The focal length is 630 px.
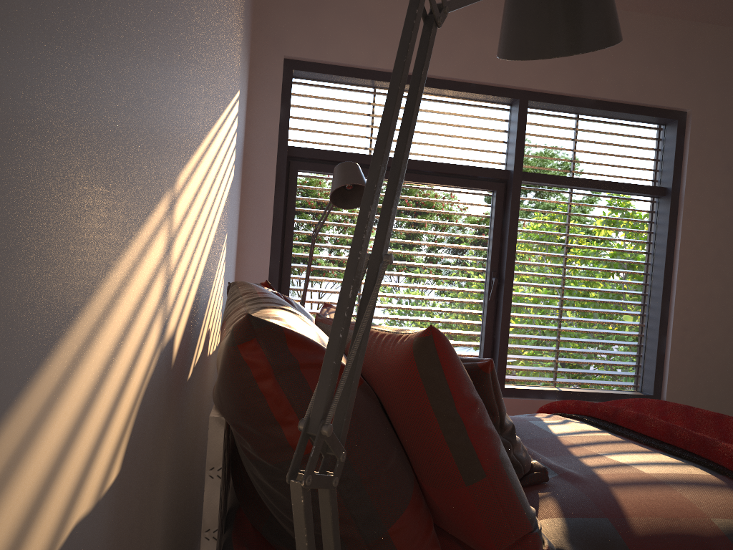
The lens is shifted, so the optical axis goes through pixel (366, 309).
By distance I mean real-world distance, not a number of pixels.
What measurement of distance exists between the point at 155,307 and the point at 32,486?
53 centimetres

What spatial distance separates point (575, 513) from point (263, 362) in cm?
93

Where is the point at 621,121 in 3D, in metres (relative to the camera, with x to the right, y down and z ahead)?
(1.70, -1.26, 4.23)

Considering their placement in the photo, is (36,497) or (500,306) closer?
(36,497)

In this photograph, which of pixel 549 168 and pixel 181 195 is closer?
pixel 181 195

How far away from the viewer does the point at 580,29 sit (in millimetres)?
931

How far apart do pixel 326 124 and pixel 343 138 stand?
0.14m

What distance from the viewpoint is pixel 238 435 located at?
1209 mm

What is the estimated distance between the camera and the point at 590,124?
419cm

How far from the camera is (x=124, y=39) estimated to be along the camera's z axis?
0.67 m

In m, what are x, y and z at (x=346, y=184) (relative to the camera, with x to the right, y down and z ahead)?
(-0.09, -0.56, 2.81)

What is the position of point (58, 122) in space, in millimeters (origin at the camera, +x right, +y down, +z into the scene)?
(-235, -143, 483)

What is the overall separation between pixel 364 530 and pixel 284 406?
0.30 m

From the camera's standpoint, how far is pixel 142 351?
35.5 inches

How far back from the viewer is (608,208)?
424cm

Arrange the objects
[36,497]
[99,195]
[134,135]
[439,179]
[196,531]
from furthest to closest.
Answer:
[439,179] > [196,531] > [134,135] > [99,195] > [36,497]

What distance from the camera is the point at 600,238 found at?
13.9 ft

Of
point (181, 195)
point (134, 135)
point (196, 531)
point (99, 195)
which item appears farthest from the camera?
point (196, 531)

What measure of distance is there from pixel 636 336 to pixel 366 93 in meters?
2.42

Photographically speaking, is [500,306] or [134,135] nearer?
[134,135]

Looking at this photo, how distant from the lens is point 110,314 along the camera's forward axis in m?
0.69

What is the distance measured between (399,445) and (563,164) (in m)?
3.30

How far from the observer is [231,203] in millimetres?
2797
